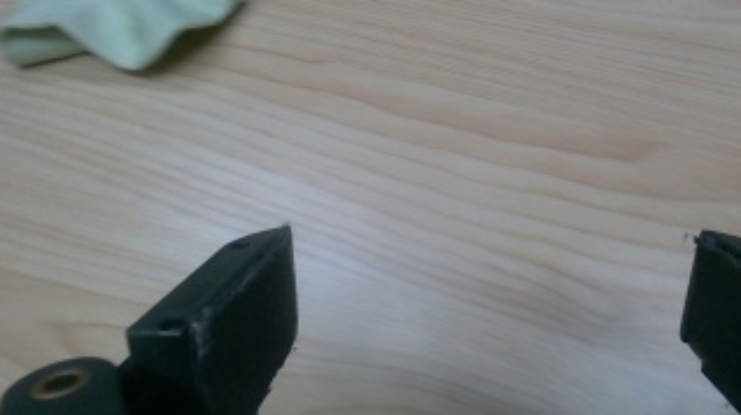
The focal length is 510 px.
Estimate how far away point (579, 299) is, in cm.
14.9
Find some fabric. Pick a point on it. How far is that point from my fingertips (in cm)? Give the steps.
Where the fingertips would meet: pixel (479, 264), depth ~ 11.2 cm
Fabric: pixel (108, 8), depth ~ 20.6 cm
Forward = object depth - fingertip depth = 20.6 - 11.2 = 9.4 cm
Right of the fingertips ~ -14.5 cm
Down from the fingertips ~ -9.9 cm
Total distance = sqrt(forward**2 + right**2 + down**2) = sqrt(9.4**2 + (-14.5)**2 + (-9.9)**2) = 19.9 cm
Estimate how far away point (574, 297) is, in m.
0.149
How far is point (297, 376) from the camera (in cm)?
13.5
